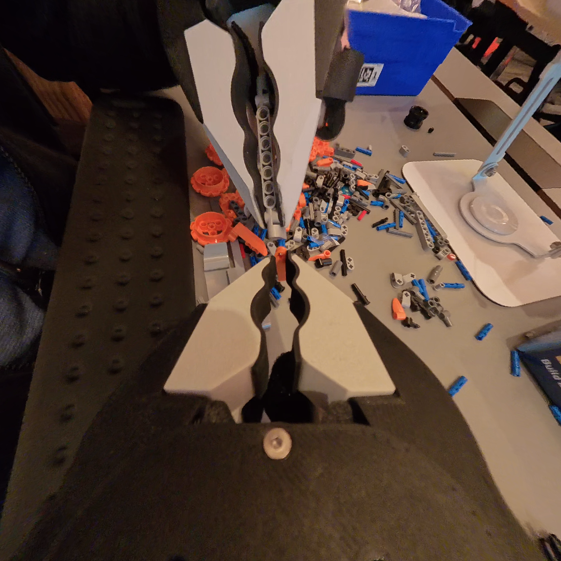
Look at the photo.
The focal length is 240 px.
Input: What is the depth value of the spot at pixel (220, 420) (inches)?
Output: 2.2in
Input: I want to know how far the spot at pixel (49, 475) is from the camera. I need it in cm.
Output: 12.7cm
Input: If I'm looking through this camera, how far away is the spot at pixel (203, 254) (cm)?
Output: 22.6cm
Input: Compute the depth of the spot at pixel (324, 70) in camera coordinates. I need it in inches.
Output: 4.3in
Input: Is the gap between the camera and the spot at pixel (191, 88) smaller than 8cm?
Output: no
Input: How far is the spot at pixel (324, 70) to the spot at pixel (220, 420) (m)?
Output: 0.146m
